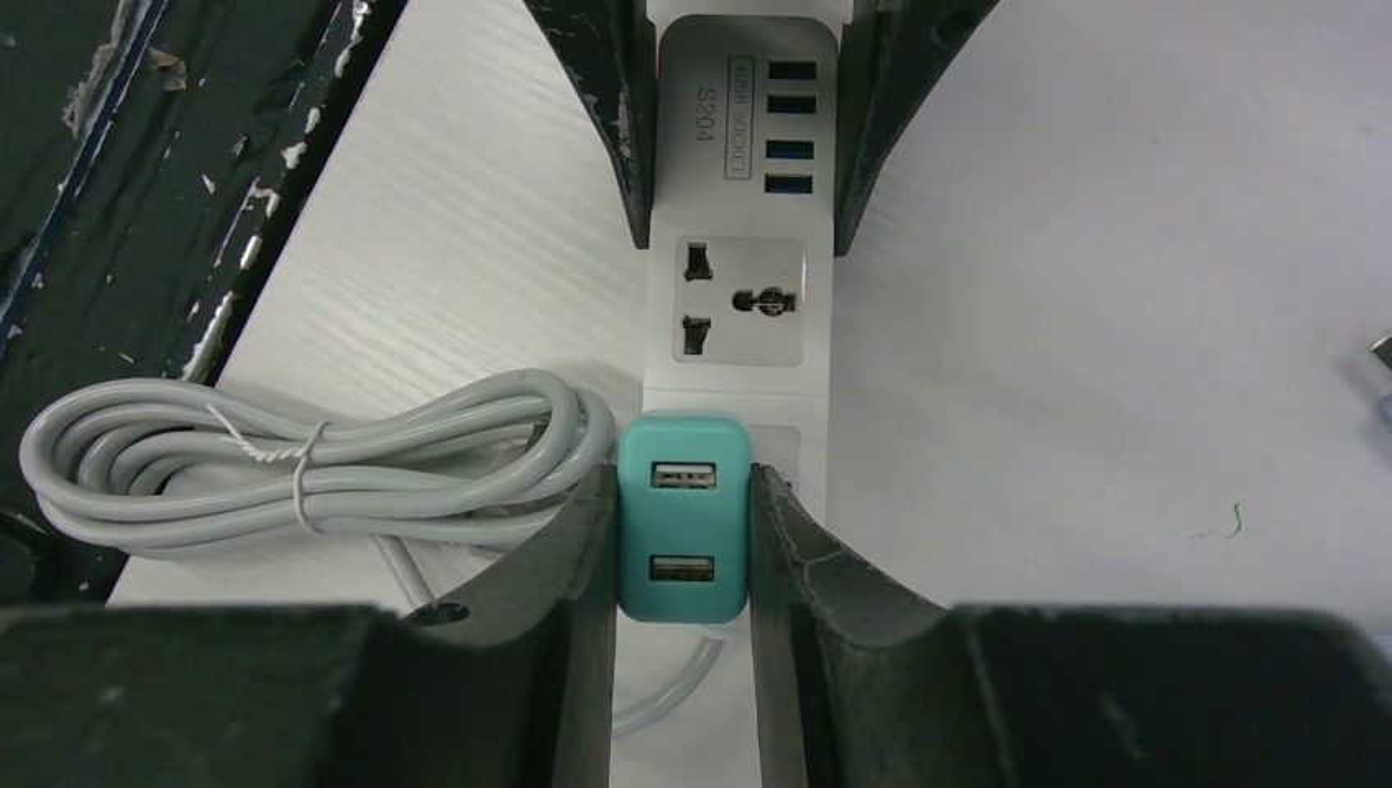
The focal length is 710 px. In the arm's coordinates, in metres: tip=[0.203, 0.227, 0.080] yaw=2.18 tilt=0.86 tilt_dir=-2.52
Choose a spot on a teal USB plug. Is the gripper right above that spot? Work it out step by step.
Teal USB plug: at (683, 452)
Going straight down, the gripper lands at: (684, 476)
Offset right in the picture: about 0.000 m
Offset up in the picture: about 0.007 m
Picture right, in the arm's axes = (cos(yaw), sin(yaw)) = (cos(2.18), sin(2.18)) = (-0.572, 0.820)
Picture up, in the arm's axes = (-sin(yaw), cos(yaw)) = (-0.820, -0.572)
Move = offset right * picture right + offset up * picture up = 0.000 * (-0.572, 0.820) + 0.007 * (-0.820, -0.572) = (-0.006, -0.004) m
Goal = tip + move = (0.203, 0.227) + (-0.006, -0.004) = (0.197, 0.223) m
Length of the move = sqrt((-0.006)^2 + (-0.004)^2) = 0.007 m
Lined up (within 0.02 m)? 0.007 < 0.02, so yes
